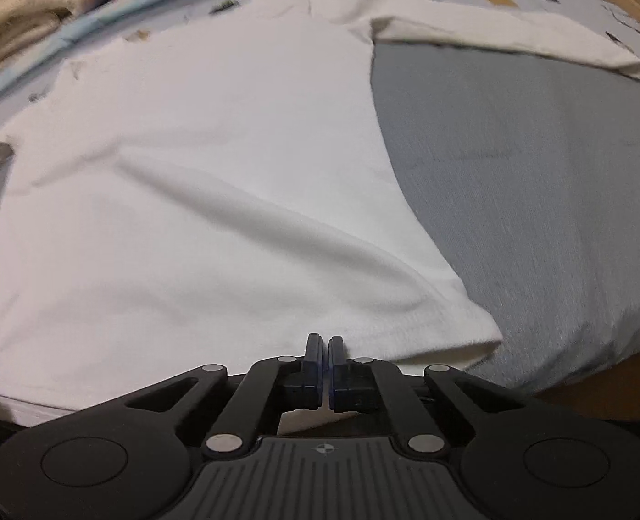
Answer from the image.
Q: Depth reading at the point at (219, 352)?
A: 6.7 in.
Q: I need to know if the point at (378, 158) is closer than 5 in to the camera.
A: No.
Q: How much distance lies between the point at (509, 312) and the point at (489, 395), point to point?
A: 4.3 in.
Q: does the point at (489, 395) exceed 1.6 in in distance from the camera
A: Yes.
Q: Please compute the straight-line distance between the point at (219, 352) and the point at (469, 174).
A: 7.5 in.
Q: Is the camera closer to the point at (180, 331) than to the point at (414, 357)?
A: No.
